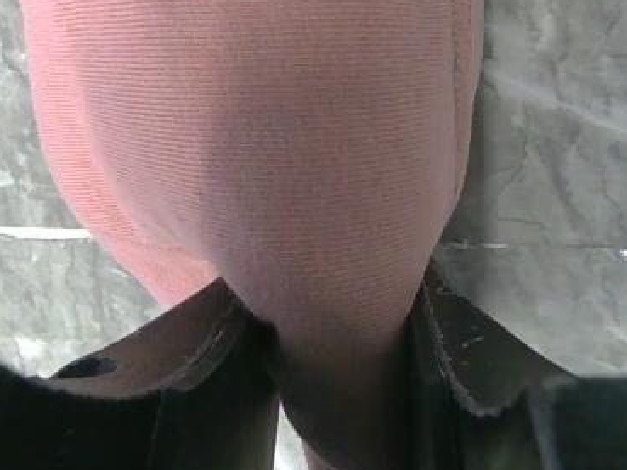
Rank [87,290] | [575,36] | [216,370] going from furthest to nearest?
[87,290] → [575,36] → [216,370]

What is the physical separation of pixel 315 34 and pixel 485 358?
0.049 m

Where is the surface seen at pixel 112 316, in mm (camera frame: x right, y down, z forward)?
(-58, 23, 204)

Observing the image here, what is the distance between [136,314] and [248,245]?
0.353 feet

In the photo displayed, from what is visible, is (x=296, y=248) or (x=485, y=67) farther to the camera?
(x=485, y=67)

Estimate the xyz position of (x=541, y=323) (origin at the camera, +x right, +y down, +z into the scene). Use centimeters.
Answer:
(5.4, 2.1, 15.7)

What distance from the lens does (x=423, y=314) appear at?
9.9cm

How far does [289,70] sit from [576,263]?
0.091 metres

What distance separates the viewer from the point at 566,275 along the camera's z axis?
151 millimetres

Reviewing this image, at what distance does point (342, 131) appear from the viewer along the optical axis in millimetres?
95

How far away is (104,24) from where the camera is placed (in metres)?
0.103

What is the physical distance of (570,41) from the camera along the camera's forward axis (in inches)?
5.38

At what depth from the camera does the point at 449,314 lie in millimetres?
97

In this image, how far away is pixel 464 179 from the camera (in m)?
0.154

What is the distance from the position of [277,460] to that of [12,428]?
163 mm

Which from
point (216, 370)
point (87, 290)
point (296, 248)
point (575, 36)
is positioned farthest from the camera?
point (87, 290)

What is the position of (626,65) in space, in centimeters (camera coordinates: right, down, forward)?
(6.7, -3.6, 13.4)

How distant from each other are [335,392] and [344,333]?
13 millimetres

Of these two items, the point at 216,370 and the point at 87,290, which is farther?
the point at 87,290

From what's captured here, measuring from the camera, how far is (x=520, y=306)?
6.21 inches

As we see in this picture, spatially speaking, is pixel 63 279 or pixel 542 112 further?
pixel 63 279

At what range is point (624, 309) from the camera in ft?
0.489

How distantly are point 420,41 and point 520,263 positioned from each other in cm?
7.6
